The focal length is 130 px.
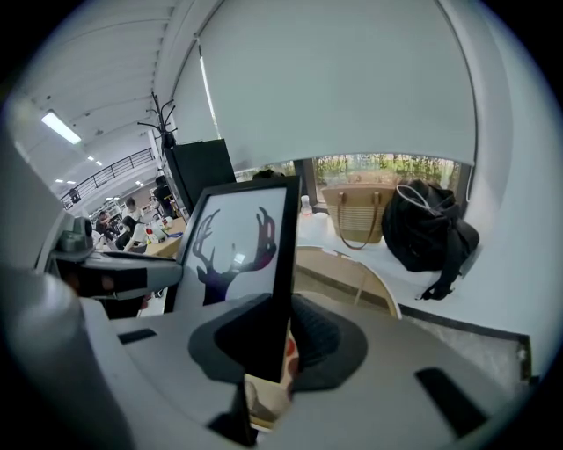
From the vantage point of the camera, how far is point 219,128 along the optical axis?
3.390 feet

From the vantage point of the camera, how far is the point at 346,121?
47.6cm

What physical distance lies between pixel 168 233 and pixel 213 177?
86.7cm

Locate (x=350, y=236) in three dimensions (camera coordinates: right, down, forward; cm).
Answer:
(33.3, 5.3, 61.6)

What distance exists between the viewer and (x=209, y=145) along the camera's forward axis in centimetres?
70.0

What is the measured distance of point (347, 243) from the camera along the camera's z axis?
63.1 centimetres

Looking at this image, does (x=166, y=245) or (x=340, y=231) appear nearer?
(x=340, y=231)

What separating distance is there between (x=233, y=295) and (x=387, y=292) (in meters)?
0.429

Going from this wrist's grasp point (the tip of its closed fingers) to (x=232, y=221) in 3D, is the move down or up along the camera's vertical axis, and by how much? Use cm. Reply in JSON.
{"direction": "up", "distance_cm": 5.8}

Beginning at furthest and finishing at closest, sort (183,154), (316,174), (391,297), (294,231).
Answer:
(316,174), (183,154), (391,297), (294,231)

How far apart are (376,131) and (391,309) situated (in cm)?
65.8

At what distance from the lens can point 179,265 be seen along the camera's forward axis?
0.468 ft

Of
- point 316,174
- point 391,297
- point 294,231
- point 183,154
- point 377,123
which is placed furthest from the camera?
point 316,174

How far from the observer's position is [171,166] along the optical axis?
0.568 meters

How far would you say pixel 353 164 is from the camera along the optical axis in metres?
0.885

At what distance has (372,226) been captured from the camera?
52.4 centimetres

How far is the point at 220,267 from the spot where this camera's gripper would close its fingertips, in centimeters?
6.9

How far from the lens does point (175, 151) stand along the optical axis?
555mm

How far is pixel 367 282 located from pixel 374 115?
665 mm

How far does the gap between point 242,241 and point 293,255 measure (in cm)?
5.7

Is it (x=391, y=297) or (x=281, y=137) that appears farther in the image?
(x=281, y=137)

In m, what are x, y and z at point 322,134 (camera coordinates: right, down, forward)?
(0.197, -0.456, 0.575)

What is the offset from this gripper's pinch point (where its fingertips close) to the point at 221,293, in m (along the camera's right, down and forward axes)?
(-0.059, 0.018, 0.019)

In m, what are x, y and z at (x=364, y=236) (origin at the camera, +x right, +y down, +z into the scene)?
(0.387, 0.051, 0.574)

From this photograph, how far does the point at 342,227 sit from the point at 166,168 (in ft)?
3.444

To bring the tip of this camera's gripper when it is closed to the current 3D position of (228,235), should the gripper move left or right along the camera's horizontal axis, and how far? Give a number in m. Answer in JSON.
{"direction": "left", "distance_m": 0.055}

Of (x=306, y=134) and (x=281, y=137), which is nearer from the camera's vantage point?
(x=306, y=134)
